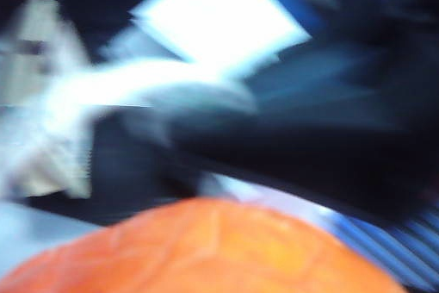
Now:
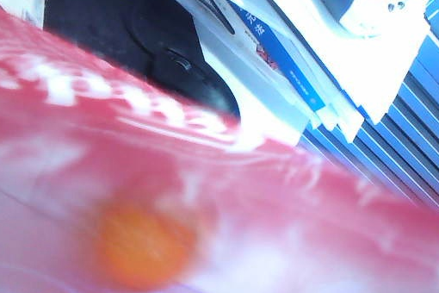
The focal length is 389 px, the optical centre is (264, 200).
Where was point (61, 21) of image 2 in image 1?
[100, 141]
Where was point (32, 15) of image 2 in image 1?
[80, 138]
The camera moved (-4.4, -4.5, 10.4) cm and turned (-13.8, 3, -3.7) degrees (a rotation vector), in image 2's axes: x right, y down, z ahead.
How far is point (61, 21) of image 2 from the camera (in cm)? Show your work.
Same point in image 1: (100, 141)
Lens distortion: small
Without the rotation = (100, 141) rotated by (13.8, -3, 3.7) degrees = (70, 24)
Disparity in x = 70 - 61 = 9 px, too small to triangulate
Estimated depth ~ 40.2 cm
